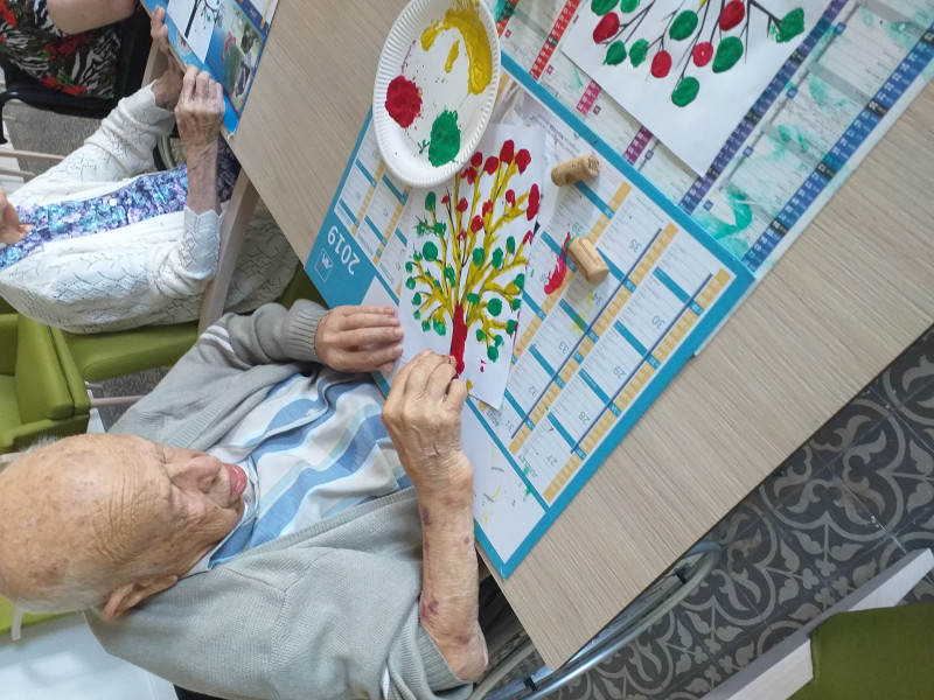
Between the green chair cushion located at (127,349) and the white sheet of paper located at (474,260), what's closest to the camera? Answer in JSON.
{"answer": "white sheet of paper"}
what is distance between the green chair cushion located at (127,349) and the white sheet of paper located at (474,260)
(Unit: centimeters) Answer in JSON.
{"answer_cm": 71.7}
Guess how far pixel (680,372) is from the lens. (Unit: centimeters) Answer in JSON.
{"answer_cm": 68.2}
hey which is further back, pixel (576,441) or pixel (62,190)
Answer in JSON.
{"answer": "pixel (62,190)"}
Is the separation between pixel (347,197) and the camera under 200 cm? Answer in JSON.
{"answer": true}
